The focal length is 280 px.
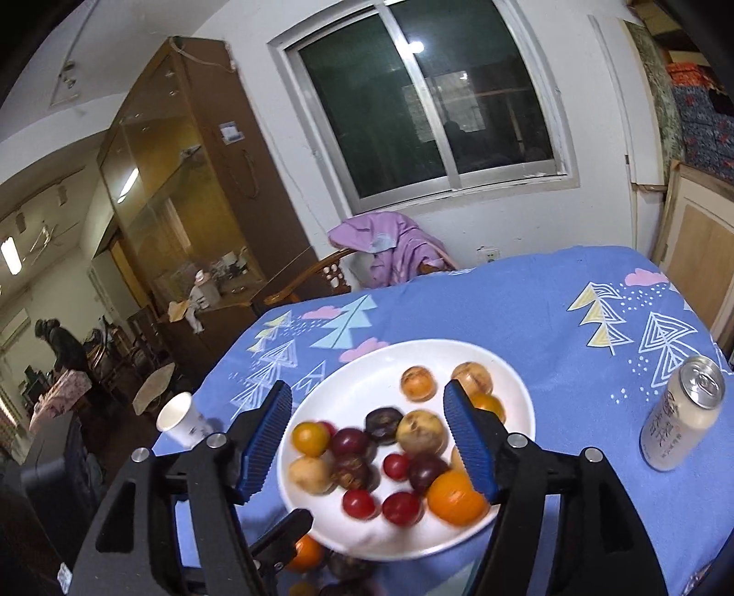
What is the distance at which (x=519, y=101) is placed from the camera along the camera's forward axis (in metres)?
0.866

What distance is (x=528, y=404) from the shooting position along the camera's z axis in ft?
0.695

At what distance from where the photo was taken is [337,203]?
1.364 metres

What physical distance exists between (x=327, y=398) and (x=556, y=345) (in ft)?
0.952

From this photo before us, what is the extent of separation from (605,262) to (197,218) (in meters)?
1.566

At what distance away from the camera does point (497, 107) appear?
926 mm

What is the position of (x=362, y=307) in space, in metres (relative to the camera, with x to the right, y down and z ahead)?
(-0.012, -0.009, 0.527)

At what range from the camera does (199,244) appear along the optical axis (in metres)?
1.336

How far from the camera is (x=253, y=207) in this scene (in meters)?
1.128

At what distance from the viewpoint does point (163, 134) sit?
881 millimetres

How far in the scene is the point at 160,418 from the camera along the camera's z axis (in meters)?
0.315

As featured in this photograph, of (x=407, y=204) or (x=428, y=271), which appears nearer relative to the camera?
(x=428, y=271)

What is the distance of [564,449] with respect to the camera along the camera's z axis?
189mm

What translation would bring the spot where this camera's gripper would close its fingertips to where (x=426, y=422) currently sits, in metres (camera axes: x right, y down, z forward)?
(0.050, 0.060, 0.104)

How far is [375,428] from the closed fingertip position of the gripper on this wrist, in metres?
0.157

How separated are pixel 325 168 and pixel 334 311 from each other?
1.037 m

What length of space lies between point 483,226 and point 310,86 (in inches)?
44.65

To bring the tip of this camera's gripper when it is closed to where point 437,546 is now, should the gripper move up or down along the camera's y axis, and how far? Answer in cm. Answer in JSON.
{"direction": "down", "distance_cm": 12.5}

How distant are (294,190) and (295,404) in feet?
4.134

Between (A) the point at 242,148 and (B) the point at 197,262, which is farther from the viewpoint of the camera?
(B) the point at 197,262

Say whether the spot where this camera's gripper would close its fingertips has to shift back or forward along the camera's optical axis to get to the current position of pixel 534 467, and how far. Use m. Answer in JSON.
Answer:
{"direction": "back", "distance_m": 0.066}

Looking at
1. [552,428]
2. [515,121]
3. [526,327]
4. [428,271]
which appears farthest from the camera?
[515,121]

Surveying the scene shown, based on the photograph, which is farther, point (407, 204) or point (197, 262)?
point (197, 262)

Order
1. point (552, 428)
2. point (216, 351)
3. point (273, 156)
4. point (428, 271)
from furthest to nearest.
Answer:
1. point (216, 351)
2. point (273, 156)
3. point (428, 271)
4. point (552, 428)

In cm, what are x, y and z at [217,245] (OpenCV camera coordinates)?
(-80.1, -35.5, 131.1)

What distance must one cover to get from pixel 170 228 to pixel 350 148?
1095mm

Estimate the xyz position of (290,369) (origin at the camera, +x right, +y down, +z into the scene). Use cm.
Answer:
(-13.2, 9.6, 45.8)
